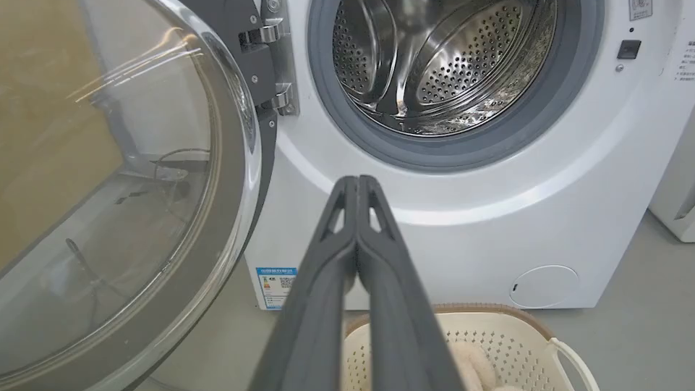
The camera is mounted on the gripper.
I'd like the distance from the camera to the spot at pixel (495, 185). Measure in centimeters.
49.3 cm.
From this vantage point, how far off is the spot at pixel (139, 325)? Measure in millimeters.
301 mm.
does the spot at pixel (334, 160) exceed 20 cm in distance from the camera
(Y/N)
Y.
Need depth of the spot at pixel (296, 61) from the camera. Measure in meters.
0.410 m.
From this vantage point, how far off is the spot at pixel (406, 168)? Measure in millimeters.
488 mm.
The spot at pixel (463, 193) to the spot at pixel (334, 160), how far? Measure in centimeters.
19.1 cm.
